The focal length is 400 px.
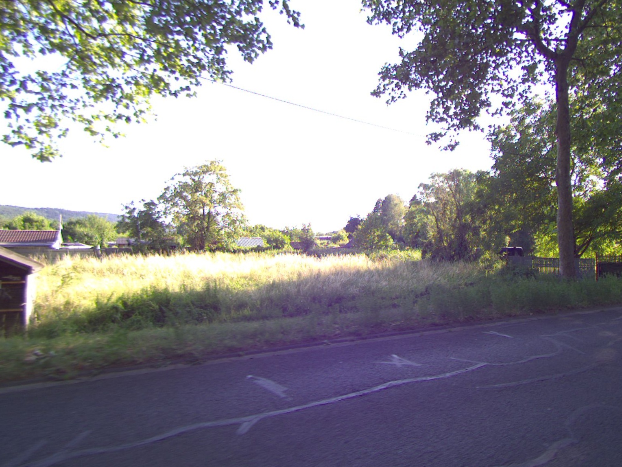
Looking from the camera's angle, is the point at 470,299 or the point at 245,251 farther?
the point at 245,251

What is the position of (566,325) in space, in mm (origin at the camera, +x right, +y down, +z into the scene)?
(4386, 1511, 6629)

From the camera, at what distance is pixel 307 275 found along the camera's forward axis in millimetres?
18330

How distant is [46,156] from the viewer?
8.46 m

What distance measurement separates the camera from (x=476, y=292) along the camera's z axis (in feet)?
25.4

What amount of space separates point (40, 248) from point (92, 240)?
9.99 meters

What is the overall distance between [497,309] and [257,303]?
847 cm

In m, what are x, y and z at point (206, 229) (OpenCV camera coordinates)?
(-12.20, -0.51, 47.59)

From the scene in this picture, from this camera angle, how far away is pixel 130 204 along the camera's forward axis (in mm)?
41597

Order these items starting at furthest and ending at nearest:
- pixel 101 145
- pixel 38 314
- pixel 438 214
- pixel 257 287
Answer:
pixel 438 214 → pixel 257 287 → pixel 38 314 → pixel 101 145

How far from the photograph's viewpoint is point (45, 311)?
11.2 metres

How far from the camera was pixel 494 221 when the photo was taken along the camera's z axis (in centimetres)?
2851

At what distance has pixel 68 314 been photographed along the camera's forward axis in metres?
11.8

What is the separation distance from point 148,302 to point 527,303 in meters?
10.5

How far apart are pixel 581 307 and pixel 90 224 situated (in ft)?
201

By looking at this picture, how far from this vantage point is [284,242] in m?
51.7

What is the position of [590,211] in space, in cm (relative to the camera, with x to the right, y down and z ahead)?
(1829, -141, 2526)

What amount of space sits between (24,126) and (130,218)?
115ft

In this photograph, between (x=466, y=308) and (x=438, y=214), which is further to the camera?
(x=438, y=214)

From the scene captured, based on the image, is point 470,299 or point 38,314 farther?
point 38,314

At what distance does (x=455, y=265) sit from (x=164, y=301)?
695 inches

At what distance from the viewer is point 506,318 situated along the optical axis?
23.5ft

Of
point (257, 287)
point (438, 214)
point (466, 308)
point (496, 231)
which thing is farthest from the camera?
point (438, 214)
